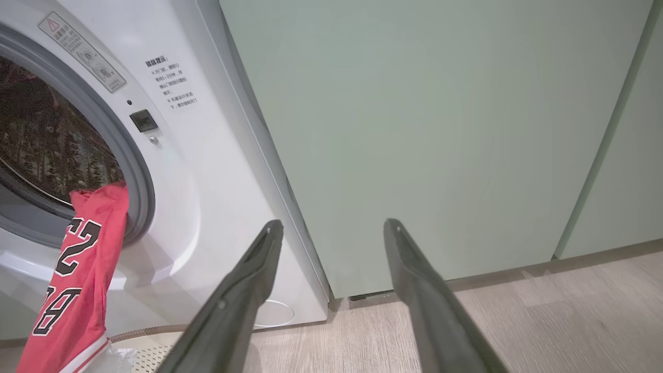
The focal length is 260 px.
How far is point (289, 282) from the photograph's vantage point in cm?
46.2

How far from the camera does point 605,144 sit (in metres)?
0.33

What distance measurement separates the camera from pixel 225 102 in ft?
0.88

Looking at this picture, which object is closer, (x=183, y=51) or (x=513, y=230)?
(x=183, y=51)

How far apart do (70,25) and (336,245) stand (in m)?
0.40

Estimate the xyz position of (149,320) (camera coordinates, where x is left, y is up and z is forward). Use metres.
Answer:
(0.397, -0.242, 0.536)

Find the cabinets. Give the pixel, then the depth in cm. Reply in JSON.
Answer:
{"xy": [333, 223], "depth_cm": 39.2}

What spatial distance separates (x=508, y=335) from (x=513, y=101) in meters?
0.43

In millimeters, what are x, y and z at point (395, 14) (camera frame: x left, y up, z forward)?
(-59, 183, 234)

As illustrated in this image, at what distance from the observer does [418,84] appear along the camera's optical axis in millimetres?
273

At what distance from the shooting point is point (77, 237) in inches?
14.30

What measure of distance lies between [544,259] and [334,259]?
403 millimetres

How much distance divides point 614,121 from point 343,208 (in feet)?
1.22

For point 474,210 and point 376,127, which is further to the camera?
point 474,210

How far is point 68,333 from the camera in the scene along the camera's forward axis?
299 mm

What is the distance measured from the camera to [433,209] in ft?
1.26

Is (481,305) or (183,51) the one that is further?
(481,305)

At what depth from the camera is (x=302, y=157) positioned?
1.052 feet
